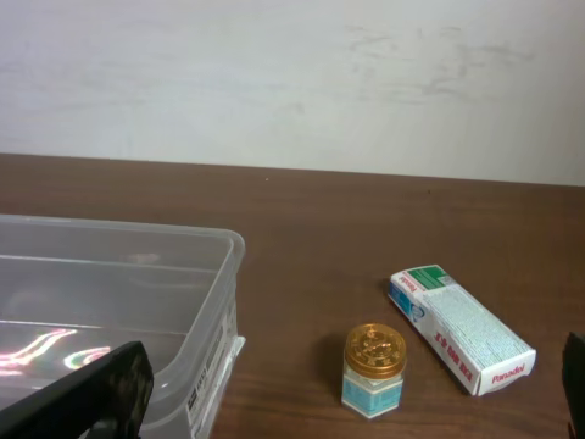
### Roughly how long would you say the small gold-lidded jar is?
2.3 inches

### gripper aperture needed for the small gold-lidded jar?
1.5 inches

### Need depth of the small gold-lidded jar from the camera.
9.8 inches

